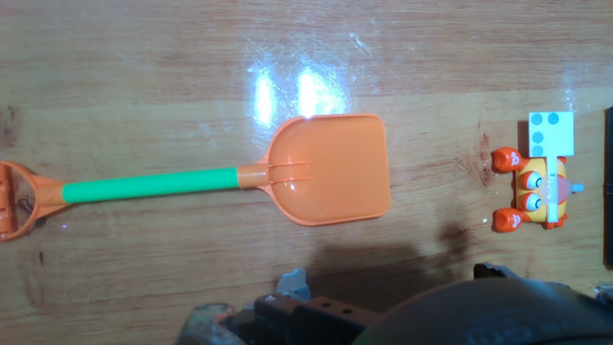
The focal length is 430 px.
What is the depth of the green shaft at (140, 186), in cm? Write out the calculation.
Actual size: about 16.6 cm
Opposite edges: (62, 194), (236, 177)
Size in pixels = sqrt((236 - 62)^2 + (194 - 177)^2) = 175 px
Depth = focal length * actual size / size in pixels = 430 * 16.6 / 175 = 40.8 cm
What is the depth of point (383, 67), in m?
0.42
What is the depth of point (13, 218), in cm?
42.2
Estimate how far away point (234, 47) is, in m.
0.42
